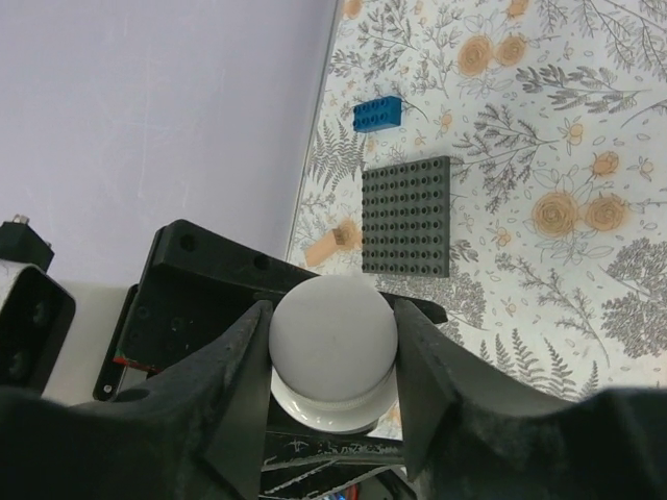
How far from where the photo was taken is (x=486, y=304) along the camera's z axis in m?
0.440

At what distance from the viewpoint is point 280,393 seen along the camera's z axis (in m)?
0.146

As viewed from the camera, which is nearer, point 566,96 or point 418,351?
point 418,351

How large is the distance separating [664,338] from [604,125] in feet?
0.553

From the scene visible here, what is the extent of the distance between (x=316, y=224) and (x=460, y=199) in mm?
251

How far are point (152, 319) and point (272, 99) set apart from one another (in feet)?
1.903

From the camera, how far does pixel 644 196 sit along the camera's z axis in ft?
1.095

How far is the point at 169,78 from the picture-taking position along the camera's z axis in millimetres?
605

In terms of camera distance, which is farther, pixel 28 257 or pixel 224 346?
pixel 28 257

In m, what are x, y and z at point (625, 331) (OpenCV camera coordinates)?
(0.226, 0.063, 0.343)

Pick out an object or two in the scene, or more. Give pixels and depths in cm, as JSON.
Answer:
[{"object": "blue brick", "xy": [376, 114], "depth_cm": 53.5}, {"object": "studded plate", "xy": [405, 218], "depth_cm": 51.2}]

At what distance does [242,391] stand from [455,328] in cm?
40.2

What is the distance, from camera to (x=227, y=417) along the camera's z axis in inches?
3.37

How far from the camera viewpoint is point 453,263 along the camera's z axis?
18.55 inches

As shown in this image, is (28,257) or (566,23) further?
(566,23)

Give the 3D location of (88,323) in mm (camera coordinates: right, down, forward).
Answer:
(-98, 29, 179)

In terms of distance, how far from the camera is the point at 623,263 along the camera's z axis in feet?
1.133

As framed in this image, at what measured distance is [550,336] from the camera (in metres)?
0.390
